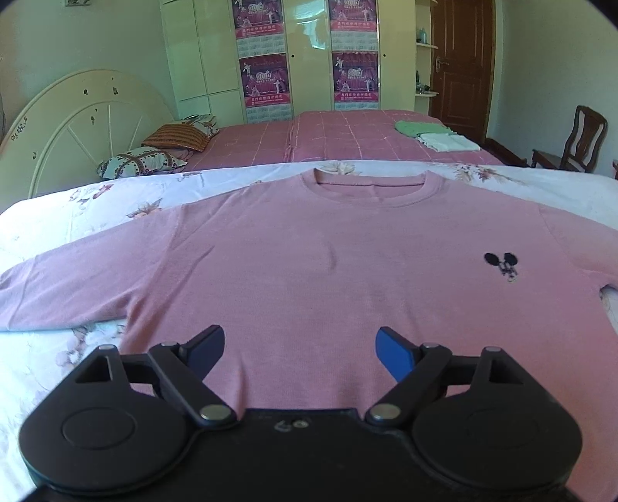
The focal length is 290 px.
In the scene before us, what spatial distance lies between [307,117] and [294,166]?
4.527 feet

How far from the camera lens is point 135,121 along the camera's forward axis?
1.370 meters

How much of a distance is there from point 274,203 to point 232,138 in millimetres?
1450

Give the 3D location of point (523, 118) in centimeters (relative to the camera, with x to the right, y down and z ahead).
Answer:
(225.0, -147.1, 200.1)

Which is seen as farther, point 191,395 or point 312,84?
point 312,84

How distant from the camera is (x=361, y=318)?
0.732 ft

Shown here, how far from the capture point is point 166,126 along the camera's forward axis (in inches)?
57.98

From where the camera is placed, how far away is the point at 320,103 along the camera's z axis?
211.3 cm

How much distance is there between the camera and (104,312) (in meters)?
0.240

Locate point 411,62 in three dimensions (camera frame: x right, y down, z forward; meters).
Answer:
(0.907, -1.674, 1.845)

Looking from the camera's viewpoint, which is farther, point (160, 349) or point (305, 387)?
point (305, 387)

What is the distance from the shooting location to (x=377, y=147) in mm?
1154

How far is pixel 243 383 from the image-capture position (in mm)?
187

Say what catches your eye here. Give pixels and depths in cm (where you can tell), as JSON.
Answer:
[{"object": "chair", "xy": [579, 143]}, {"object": "door", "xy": [462, 66], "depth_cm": 210.9}, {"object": "bed", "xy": [46, 232]}]

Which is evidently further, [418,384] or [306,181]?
[306,181]

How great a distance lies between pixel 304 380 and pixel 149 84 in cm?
212.9

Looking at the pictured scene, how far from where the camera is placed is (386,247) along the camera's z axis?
0.935ft

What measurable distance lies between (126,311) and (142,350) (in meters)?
0.057
